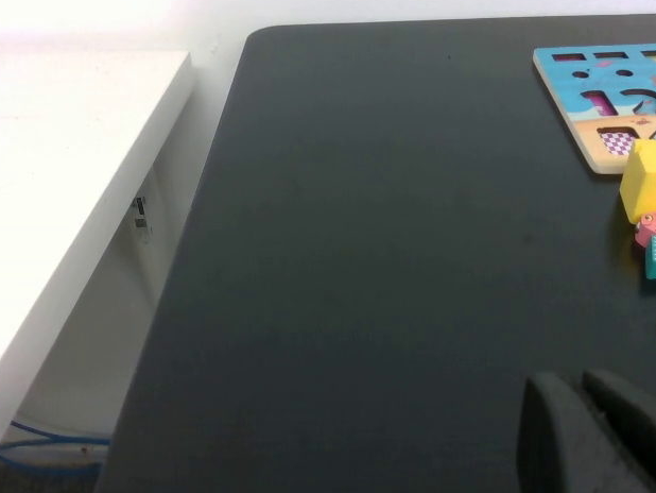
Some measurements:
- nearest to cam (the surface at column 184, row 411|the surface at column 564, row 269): The surface at column 184, row 411.
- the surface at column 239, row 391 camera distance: 287 mm.
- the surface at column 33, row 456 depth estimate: 1014 mm.
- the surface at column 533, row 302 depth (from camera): 325 mm.
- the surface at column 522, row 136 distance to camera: 453 mm.
